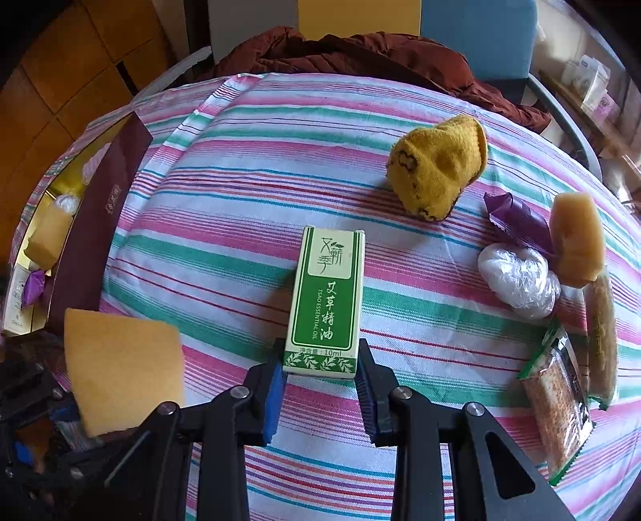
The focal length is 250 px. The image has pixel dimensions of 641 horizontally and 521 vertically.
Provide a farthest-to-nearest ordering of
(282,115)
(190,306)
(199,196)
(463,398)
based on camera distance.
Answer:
(282,115), (199,196), (190,306), (463,398)

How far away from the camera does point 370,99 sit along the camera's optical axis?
21.4cm

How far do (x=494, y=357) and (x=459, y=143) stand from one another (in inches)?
5.16

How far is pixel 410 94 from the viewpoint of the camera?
21.9cm

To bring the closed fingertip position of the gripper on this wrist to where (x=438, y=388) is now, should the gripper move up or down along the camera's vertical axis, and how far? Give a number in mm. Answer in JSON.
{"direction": "down", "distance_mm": 23}

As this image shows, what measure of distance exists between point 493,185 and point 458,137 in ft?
0.285

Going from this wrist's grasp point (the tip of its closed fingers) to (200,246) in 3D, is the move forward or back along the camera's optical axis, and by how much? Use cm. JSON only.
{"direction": "forward", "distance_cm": 3.0}

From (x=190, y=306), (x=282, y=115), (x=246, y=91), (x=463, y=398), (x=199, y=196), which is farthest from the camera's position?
(x=246, y=91)

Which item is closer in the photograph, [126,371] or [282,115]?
[126,371]

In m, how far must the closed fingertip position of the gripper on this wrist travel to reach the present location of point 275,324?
0.029

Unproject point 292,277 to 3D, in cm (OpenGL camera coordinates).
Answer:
(-1.6, 0.2, -14.6)

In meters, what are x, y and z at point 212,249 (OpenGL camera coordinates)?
(-0.073, 0.022, -0.158)

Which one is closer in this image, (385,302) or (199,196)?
(385,302)

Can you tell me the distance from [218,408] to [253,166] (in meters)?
0.179

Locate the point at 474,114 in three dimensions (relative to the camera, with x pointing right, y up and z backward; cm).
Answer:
(19.0, 20.2, -20.3)

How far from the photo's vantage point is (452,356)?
122 millimetres

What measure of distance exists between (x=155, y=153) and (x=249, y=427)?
0.295 m

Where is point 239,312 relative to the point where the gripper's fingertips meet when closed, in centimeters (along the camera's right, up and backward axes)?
(-4.8, 1.8, -1.1)

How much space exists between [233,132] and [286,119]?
55mm

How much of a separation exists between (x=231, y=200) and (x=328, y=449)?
177mm

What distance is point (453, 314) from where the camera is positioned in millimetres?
131

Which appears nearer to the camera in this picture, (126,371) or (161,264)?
(126,371)

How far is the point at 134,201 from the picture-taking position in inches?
7.64

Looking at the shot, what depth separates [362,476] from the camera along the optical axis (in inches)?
3.96

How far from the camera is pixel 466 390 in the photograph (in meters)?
0.113

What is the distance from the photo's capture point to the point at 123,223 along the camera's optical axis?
0.609 ft

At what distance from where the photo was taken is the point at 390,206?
6.33 inches
